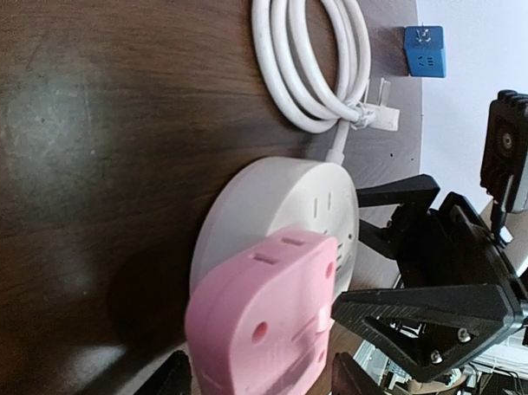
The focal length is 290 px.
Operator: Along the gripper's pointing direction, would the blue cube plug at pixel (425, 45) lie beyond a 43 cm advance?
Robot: no
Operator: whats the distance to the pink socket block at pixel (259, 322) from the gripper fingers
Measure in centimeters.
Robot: 4.0 cm in a straight line.
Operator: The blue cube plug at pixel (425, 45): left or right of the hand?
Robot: Pretty sure it's right.
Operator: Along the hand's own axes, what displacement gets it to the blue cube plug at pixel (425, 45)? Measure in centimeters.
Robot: The gripper should go 23.0 cm to the right, 17.6 cm up and 32.4 cm forward.
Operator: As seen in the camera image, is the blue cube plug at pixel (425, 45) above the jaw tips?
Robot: Yes.
